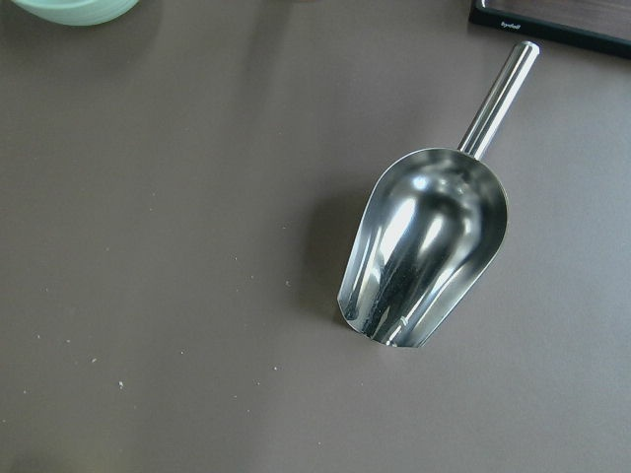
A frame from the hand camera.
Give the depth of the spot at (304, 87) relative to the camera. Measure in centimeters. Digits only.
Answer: 37.4
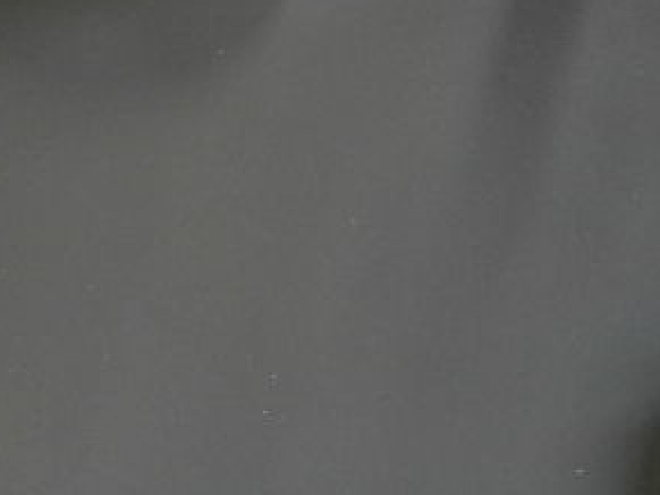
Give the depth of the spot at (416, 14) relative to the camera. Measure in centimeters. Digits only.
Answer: 37.1
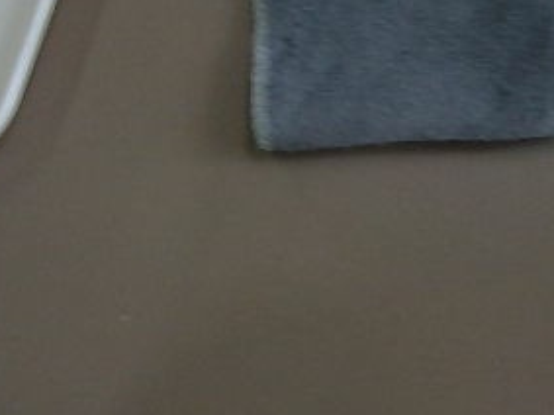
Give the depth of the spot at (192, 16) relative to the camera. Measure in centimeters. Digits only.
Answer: 37.3
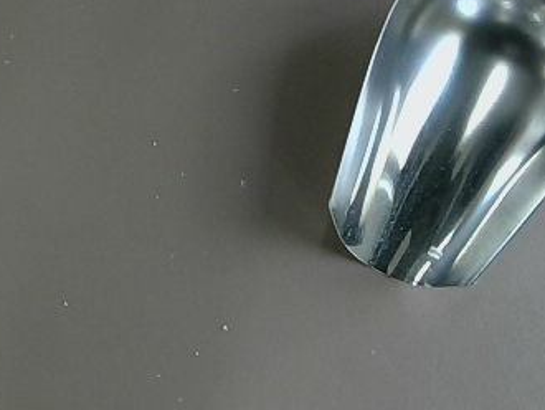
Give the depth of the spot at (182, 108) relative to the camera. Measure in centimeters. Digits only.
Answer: 34.3
